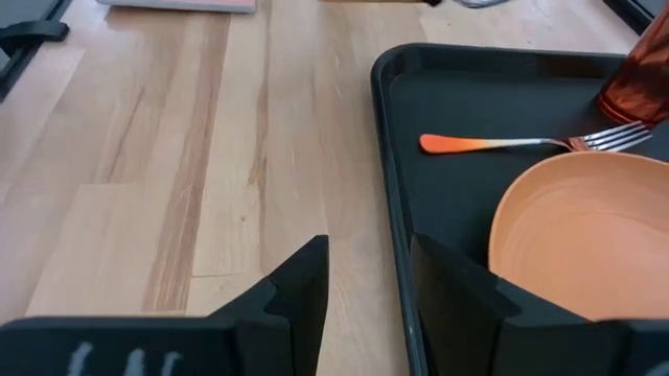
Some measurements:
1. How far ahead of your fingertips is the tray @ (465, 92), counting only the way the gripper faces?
268 mm
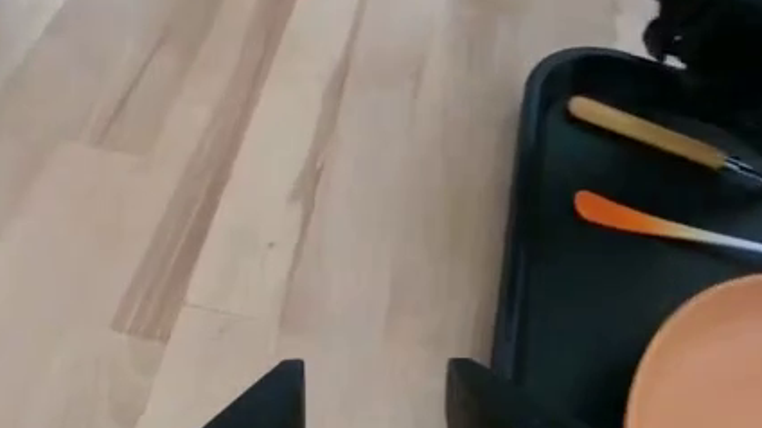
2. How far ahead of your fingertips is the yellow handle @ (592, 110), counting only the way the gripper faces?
280 mm
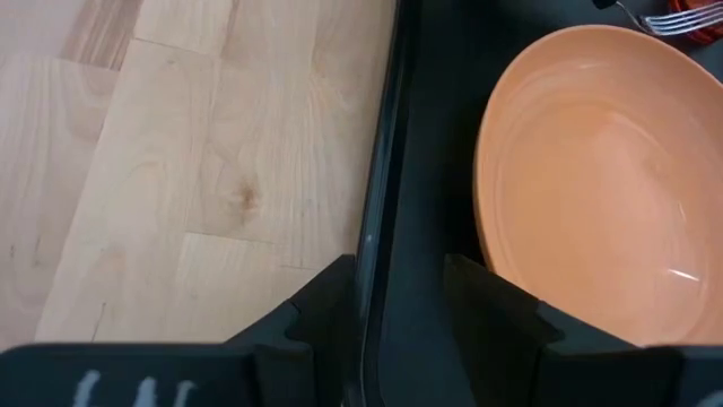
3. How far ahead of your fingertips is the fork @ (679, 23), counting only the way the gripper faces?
250 mm
